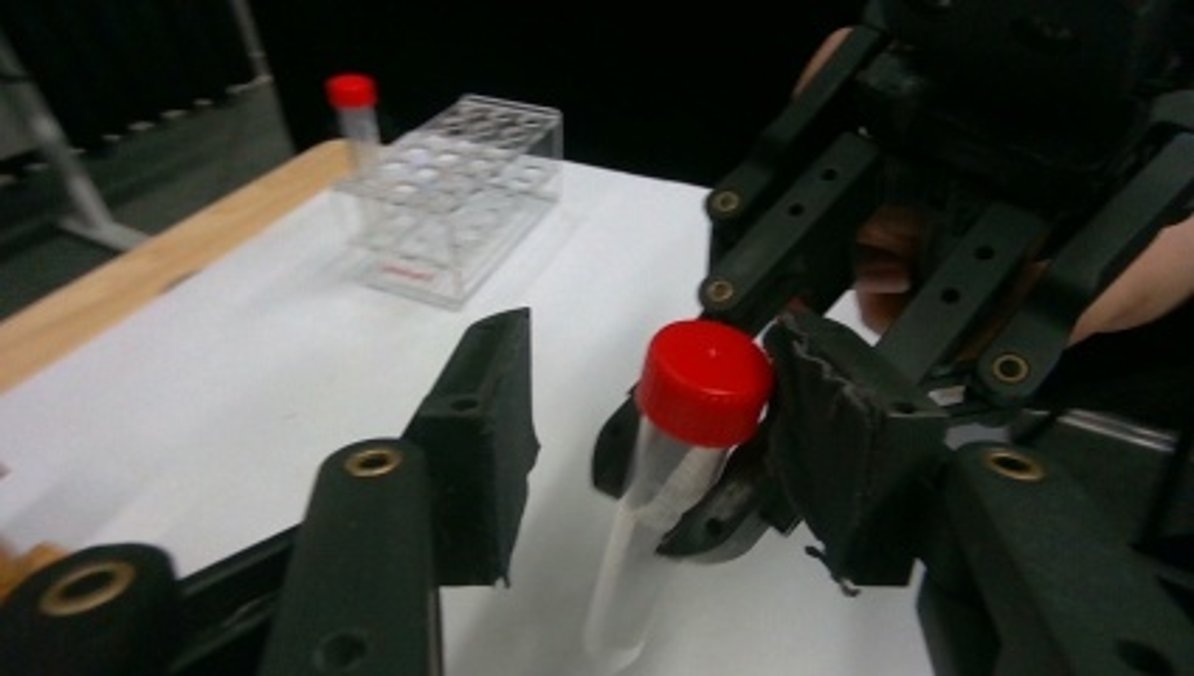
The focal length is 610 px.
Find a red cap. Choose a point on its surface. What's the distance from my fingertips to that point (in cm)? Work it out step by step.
Where the fingertips would meet: at (649, 379), depth: about 11.4 cm
Red cap: at (702, 390), depth: about 9.3 cm
Forward = object depth - fingertip depth = 9.3 - 11.4 = -2.1 cm
Right of the fingertips: about 0.6 cm
Down from the fingertips: about 0.0 cm
Straight-line distance = sqrt(forward^2 + right^2 + down^2) = sqrt((-2.1)^2 + 0.6^2 + 0.0^2) = 2.2 cm
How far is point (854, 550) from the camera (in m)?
0.076
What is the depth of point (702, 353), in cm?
10.1
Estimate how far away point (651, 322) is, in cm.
37.9
